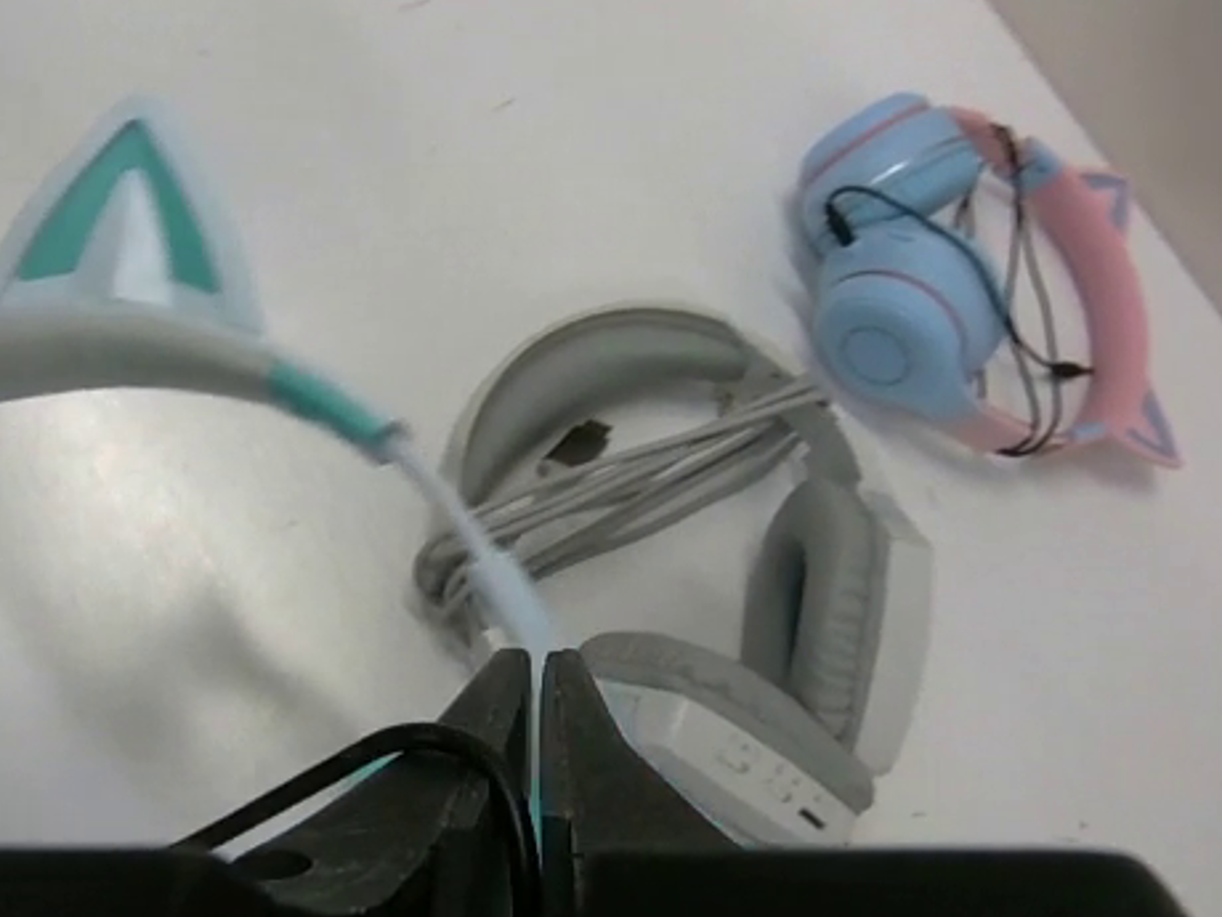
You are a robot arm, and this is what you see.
Question: What's the minimum gripper opening that fits around the blue earcup at [904, 325]? Answer in centimetres.
Answer: 8.3 cm

Question: what is distance of the blue earcup at [904, 325] to the camera
Answer in centimetres.
Answer: 44.5 cm

